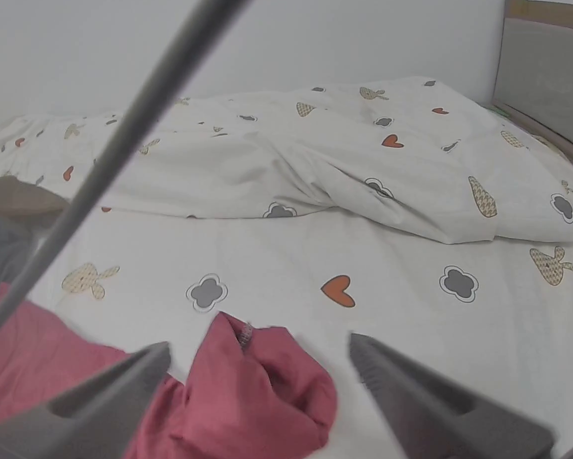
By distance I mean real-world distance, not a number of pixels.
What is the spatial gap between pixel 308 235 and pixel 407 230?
128 mm

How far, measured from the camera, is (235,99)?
2.218ft

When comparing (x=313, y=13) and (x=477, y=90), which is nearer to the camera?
(x=313, y=13)

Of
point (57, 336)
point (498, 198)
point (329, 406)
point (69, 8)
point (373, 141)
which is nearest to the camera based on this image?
point (329, 406)

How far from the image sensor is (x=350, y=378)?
20.2 centimetres

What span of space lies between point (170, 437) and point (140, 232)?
30.7 centimetres

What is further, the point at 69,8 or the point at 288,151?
the point at 69,8

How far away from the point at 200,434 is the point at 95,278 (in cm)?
27.0

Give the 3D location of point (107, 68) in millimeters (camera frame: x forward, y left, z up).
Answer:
(669, 613, 556)

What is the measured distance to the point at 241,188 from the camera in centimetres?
37.1

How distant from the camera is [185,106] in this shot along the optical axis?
2.227ft

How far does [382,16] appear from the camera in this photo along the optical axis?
2.027 ft

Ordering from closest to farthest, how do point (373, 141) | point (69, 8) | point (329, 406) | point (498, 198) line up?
point (329, 406), point (498, 198), point (373, 141), point (69, 8)

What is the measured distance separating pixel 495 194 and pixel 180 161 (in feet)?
1.503

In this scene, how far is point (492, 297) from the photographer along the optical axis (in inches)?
9.55

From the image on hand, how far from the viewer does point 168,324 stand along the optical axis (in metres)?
0.245

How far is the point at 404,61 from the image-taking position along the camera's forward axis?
0.706 meters

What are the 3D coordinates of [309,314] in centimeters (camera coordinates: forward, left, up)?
(25.1, -2.3, -8.4)

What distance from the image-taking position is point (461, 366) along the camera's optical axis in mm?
196

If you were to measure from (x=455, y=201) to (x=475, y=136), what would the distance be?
0.220m

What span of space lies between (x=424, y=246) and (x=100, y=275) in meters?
0.425

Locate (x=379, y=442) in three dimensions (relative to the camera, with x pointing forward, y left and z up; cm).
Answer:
(16.0, -7.3, -16.1)

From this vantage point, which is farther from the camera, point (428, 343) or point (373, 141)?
point (373, 141)
